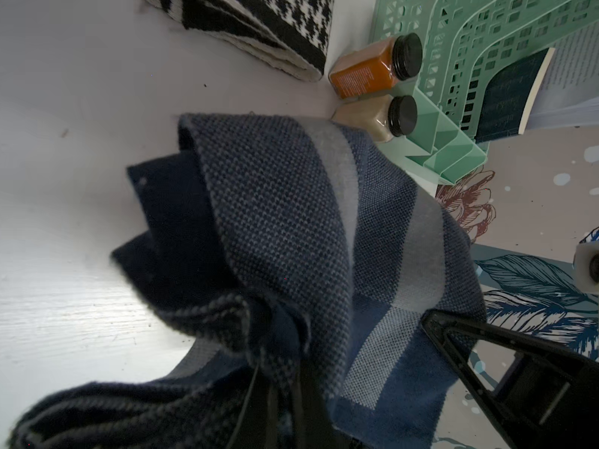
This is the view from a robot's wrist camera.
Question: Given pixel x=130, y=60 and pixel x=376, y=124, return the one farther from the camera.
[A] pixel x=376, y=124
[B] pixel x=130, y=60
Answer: A

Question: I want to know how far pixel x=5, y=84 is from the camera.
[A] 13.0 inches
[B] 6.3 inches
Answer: B

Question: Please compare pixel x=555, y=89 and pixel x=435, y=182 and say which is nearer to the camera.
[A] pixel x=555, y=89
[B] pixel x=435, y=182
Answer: A

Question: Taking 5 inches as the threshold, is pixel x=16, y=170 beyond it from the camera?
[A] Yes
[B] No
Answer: A

